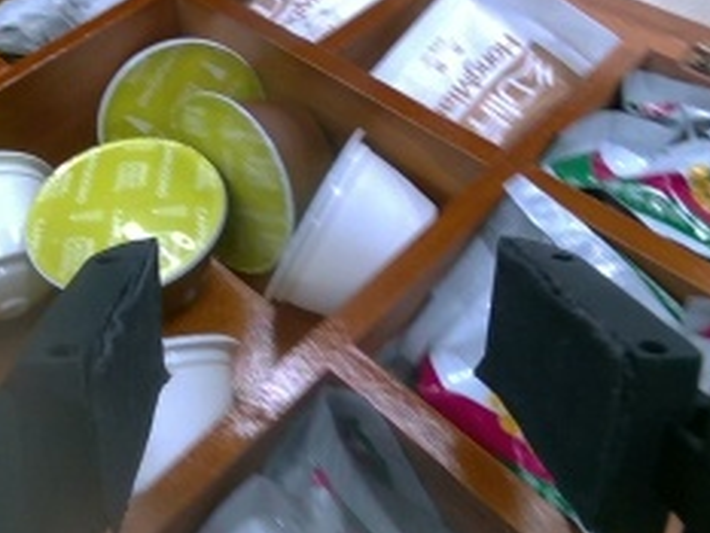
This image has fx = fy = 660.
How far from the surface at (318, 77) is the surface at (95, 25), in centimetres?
Around 7.4 cm, point to point.
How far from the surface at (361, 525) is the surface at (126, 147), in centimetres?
Around 11.6 cm, point to point.
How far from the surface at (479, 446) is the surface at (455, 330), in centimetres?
Around 2.8 cm, point to point.
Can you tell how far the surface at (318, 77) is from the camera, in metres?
0.183 m, roughly.
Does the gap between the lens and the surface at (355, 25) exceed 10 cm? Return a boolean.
True
